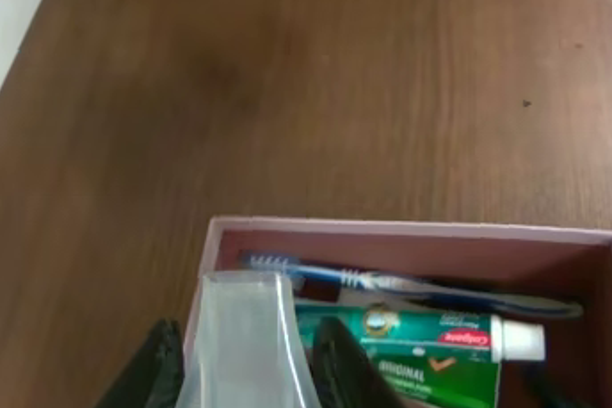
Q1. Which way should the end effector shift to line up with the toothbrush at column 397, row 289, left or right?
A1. Right.

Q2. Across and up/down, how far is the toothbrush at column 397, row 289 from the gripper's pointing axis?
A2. Right by 8.1 centimetres, down by 14.5 centimetres.

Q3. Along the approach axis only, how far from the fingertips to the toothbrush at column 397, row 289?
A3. 18.6 centimetres.

